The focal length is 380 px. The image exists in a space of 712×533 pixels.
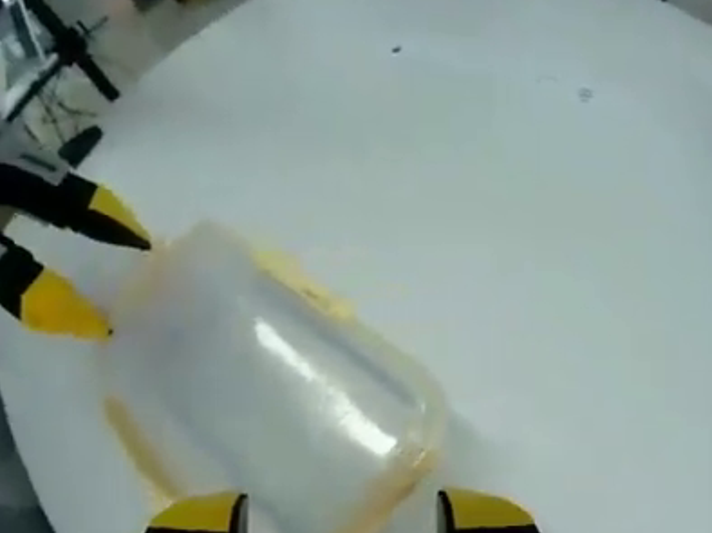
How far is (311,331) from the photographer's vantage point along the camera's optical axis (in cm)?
23.5

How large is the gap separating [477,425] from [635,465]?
0.328 feet

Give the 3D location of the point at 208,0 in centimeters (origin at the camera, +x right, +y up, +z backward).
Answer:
(-159.1, 309.4, -335.8)

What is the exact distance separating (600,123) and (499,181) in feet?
0.45

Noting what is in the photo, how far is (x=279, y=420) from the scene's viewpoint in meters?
0.21

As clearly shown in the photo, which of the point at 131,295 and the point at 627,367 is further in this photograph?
the point at 131,295

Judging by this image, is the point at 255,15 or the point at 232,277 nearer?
the point at 232,277

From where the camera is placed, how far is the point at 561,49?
355 mm

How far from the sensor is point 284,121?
0.36 metres

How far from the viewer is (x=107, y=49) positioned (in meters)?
2.81

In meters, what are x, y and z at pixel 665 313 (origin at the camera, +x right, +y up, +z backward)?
(0.201, -0.023, -0.186)

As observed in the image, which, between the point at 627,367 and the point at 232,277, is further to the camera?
the point at 232,277

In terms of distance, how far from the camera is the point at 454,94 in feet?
1.09

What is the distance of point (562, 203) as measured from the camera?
0.24m

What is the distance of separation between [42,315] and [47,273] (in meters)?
0.02

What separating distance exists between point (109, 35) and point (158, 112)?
13.277 ft

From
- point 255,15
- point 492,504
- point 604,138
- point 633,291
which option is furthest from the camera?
point 255,15

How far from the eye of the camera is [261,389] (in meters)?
0.22

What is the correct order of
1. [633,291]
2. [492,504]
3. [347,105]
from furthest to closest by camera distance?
[347,105] → [633,291] → [492,504]

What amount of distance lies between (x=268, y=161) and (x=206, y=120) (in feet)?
0.48

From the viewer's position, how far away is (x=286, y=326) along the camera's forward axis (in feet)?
0.79

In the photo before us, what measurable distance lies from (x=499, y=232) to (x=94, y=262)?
372 millimetres

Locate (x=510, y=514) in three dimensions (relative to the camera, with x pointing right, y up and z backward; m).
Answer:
(0.040, -0.060, -0.075)
